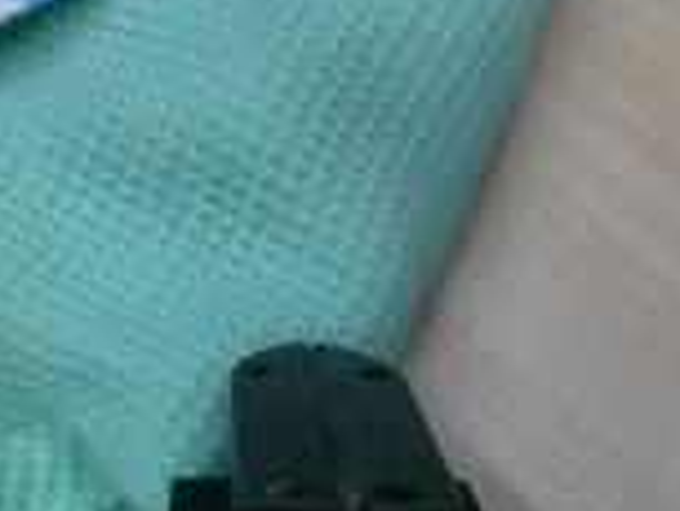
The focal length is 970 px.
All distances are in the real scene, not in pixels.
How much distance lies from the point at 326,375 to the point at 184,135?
2.7 centimetres

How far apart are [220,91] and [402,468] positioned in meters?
0.041

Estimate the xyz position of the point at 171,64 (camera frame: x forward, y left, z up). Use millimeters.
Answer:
(96, 17, 19)

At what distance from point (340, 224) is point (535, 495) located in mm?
47

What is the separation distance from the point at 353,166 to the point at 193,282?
0.019 metres

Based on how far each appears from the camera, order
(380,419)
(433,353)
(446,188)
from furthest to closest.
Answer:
(433,353)
(446,188)
(380,419)

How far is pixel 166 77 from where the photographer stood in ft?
0.315

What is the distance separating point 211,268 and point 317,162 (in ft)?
0.048

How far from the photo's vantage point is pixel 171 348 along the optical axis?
90 millimetres

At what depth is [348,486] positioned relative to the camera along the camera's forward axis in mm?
74

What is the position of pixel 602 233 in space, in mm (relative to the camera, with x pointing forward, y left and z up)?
(138, -35, 3)

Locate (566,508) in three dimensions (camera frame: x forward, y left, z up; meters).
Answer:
(0.119, -0.027, -0.031)

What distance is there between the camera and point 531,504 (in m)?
0.119

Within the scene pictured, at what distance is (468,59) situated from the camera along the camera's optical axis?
108 millimetres

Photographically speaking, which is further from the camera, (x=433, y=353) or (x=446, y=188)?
(x=433, y=353)

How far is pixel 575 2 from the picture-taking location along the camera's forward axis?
6.26 inches

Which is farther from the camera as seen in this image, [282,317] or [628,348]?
[628,348]

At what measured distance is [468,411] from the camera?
0.411 ft

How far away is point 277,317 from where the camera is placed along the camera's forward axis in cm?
9.3

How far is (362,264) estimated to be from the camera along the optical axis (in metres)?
0.096

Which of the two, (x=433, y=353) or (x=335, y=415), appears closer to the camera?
(x=335, y=415)

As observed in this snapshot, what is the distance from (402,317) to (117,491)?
34 mm

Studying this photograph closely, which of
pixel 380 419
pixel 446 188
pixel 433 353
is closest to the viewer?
pixel 380 419
